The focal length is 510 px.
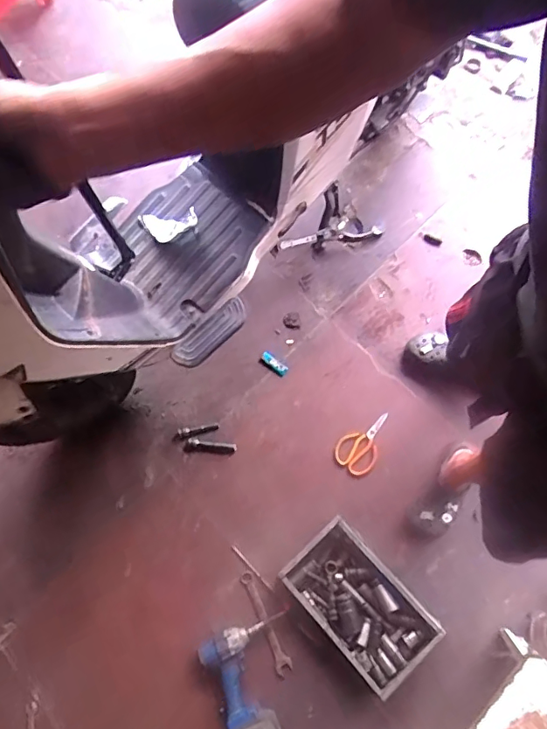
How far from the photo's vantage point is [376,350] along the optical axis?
1364mm

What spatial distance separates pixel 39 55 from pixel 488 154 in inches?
56.55

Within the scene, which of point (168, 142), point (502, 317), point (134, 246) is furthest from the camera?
point (134, 246)

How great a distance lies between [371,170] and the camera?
4.740 ft

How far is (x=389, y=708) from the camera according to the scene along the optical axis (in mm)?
1207

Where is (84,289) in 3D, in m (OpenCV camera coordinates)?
(-0.351, -0.138, 0.945)

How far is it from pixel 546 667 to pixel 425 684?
29.8 centimetres

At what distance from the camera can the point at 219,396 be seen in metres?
1.40

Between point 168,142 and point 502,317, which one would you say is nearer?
point 168,142

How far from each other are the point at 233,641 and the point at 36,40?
6.105 ft

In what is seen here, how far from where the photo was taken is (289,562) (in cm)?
125.5

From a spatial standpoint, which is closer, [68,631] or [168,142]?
[168,142]

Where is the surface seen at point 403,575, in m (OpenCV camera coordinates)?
(0.314, 0.511, 1.236)

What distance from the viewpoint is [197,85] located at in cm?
34.5

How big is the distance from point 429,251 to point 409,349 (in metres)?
0.29

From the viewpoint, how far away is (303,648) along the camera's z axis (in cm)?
123.2

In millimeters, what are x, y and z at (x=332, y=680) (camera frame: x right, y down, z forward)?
(141, 756, 1220)

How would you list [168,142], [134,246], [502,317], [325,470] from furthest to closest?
[325,470] → [134,246] → [502,317] → [168,142]

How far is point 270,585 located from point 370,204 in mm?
1048

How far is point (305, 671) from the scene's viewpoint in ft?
4.01

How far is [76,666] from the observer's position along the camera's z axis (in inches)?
51.49

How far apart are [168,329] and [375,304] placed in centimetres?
57.9

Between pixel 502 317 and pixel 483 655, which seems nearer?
pixel 502 317
